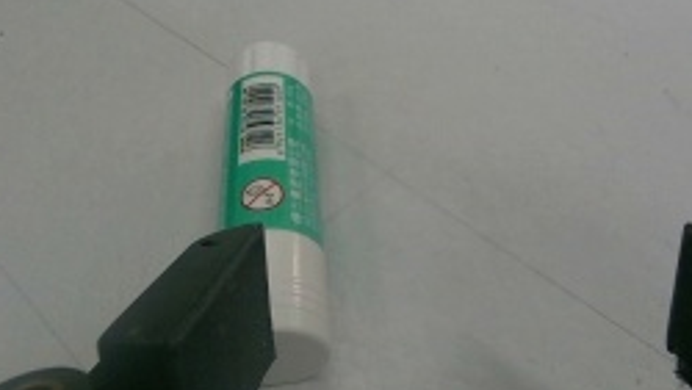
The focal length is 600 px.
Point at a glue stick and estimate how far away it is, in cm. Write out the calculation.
Position in the image: (269, 186)
Edge pixels: (222, 217), (318, 209)
Apparent size = √((318 − 222)² + (217 − 209)²) = 96 px
Physical size ≈ 2.2 cm
Distance = focal length × physical size ÷ apparent size = 600 × 2.2 ÷ 96 = 13.8 cm
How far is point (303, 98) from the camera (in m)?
0.164
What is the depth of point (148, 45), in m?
0.215
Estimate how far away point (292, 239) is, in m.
0.132
